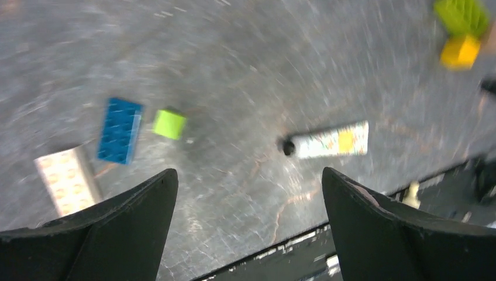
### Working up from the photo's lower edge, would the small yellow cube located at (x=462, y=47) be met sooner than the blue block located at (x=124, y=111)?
No

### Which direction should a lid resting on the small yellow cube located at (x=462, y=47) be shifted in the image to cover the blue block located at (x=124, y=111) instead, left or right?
Left

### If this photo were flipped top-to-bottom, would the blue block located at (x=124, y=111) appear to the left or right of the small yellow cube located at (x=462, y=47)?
Left

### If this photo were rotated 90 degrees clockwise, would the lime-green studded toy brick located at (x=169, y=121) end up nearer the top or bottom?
Top

